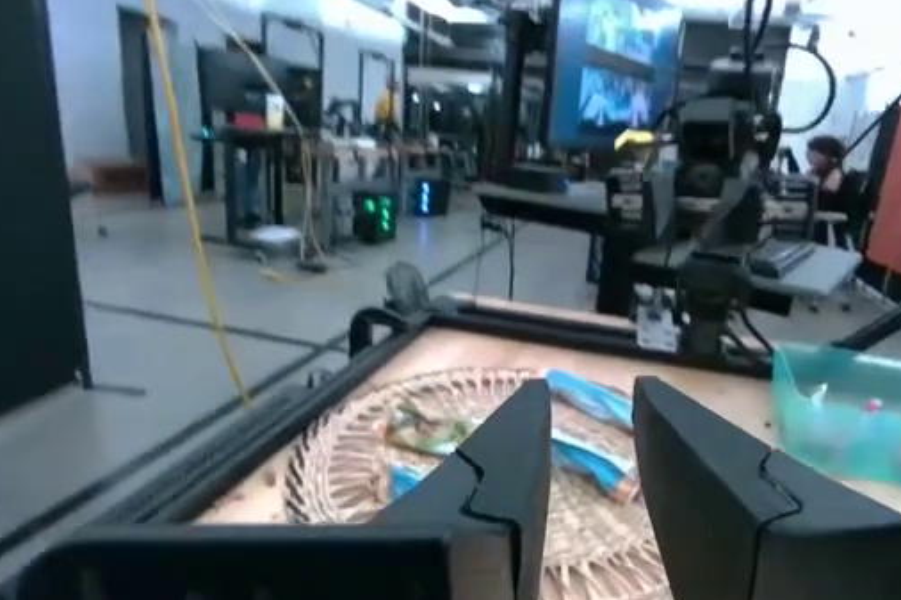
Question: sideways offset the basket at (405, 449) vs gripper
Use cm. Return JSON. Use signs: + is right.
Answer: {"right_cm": -11.9}

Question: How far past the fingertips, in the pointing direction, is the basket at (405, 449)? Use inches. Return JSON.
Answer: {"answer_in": 12.2}

